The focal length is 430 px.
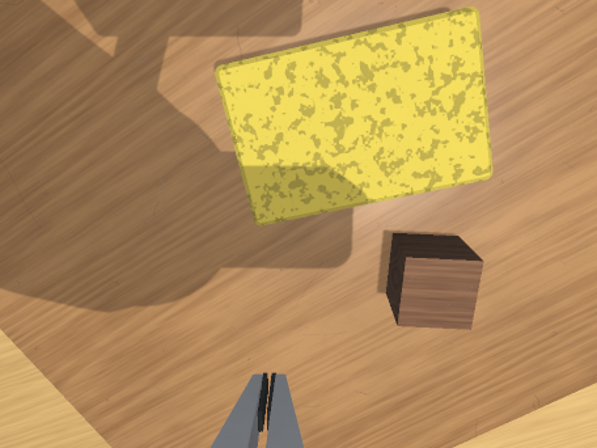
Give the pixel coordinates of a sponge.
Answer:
(360,117)

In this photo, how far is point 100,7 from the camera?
18.7 cm

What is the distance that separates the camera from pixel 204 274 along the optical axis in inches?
8.75

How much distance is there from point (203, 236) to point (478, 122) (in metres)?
0.14

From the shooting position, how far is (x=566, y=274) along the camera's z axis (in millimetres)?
215

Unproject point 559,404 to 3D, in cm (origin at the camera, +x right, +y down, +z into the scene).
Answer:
(14.8, 10.2, 23.9)

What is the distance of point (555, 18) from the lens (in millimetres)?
181

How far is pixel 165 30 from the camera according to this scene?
189 mm

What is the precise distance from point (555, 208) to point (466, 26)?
10.2 cm

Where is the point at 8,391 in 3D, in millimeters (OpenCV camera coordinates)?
(-165, 95, 249)

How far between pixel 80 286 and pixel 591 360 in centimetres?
27.6

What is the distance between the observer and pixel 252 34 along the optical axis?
0.19 m

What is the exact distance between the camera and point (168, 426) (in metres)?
0.25

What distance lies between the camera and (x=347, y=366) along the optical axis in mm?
236

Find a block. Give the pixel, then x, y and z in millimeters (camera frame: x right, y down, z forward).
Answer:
[432, 280], at (58, 25, 183)

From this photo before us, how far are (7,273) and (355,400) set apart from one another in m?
0.20

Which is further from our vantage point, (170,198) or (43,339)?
(43,339)

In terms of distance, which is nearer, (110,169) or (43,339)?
(110,169)
